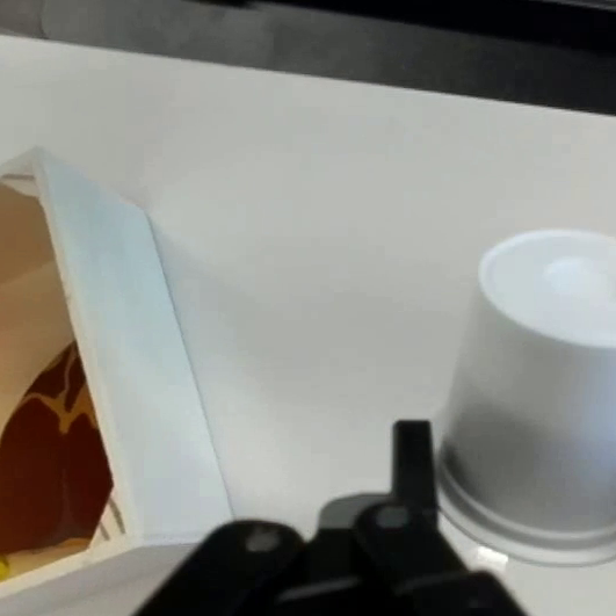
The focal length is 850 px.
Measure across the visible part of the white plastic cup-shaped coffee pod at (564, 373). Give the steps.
True span ≈ 6.0 cm
Edge pixels: (529, 560), (592, 232)
Span in pixels = sqrt((592 - 529)^2 + (560 - 232)^2) = 334 px
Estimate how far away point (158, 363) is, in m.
0.29
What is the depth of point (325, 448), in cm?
29.5
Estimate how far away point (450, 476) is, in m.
0.16
